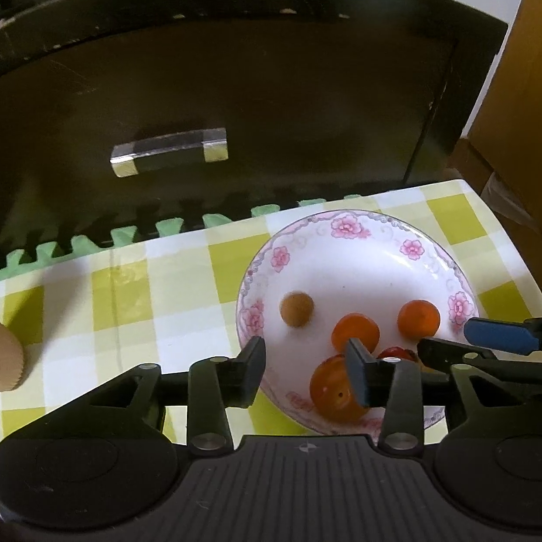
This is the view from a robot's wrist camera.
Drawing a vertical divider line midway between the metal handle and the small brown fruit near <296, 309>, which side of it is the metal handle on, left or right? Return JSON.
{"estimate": "left"}
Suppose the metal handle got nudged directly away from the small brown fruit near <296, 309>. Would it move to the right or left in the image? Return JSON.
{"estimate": "left"}
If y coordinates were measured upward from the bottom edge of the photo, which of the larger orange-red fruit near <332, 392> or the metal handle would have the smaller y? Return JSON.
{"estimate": "the larger orange-red fruit"}
